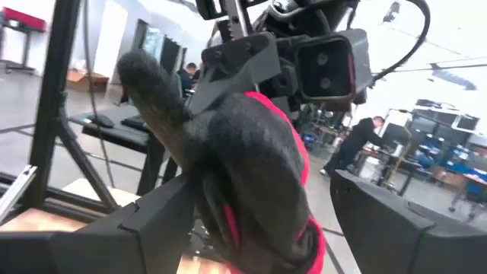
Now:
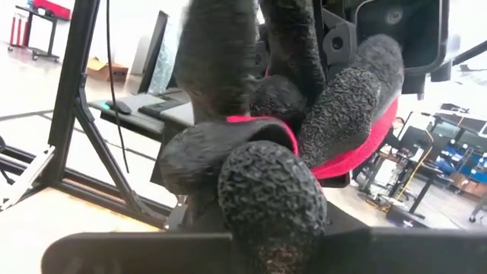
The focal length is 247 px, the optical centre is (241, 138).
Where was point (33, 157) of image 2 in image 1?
[13, 178]
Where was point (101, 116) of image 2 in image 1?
[83, 131]
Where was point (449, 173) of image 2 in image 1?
[428, 166]
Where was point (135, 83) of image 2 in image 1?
[116, 92]
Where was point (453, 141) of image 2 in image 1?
[430, 136]
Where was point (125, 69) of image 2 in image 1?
[106, 79]
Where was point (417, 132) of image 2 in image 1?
[396, 128]
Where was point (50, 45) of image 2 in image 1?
[24, 57]
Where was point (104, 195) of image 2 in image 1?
[88, 211]
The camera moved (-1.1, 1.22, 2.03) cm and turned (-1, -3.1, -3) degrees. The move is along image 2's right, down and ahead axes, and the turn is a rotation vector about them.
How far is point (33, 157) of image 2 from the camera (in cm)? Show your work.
In image 1: (13, 178)
Lens distortion: small
Without the rotation = (13, 178) rotated by (1, 3.1, 3) degrees = (35, 161)
Disparity in y = 161 - 157 = 4 px, too small to triangulate
Estimated depth ≈ 65.2 cm
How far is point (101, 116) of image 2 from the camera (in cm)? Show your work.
In image 1: (83, 131)
Lens distortion: small
Without the rotation = (83, 131) rotated by (1, 3.1, 3) degrees = (102, 119)
Disparity in y = 119 - 116 = 3 px, too small to triangulate
Estimated depth ≈ 108.8 cm
